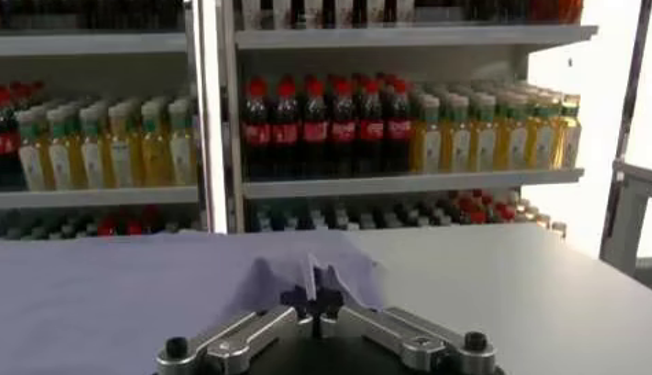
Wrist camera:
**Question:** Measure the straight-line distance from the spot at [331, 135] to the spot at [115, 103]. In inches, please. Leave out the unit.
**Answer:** 23.0

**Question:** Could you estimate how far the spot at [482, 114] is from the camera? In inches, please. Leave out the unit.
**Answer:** 45.6

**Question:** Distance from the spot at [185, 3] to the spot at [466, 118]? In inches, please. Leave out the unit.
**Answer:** 28.8

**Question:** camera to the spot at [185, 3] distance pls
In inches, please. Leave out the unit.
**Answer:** 41.1

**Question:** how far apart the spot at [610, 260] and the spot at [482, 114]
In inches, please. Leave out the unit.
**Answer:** 18.0

